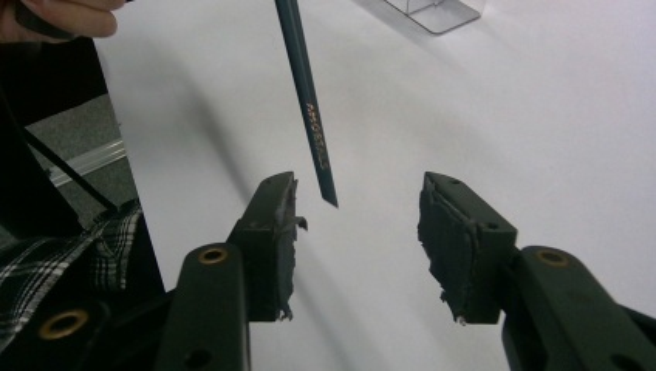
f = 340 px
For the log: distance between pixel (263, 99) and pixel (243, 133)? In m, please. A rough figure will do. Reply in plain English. The estimated distance from pixel (243, 133) to pixel (263, 99) is 0.04 m.
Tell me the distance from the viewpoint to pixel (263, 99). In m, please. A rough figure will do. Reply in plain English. Pixel (263, 99) is at a depth of 0.27 m.
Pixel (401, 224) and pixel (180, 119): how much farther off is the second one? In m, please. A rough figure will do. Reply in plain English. Measured from the camera, pixel (180, 119) sits behind pixel (401, 224) by 0.07 m.
